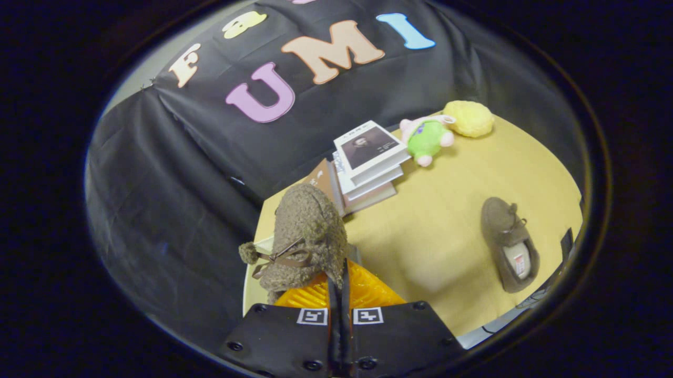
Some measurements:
Question: Using depth, how far is the counter seen at x=437, y=220 from the spot at pixel x=345, y=157?
Answer: About 12.2 inches.

Question: depth from camera for the counter seen at x=437, y=220
Answer: About 13.4 inches.

Question: What's the camera-distance offset of the spot at pixel x=333, y=179 beyond the spot at pixel x=374, y=311?
Answer: About 17.1 inches.

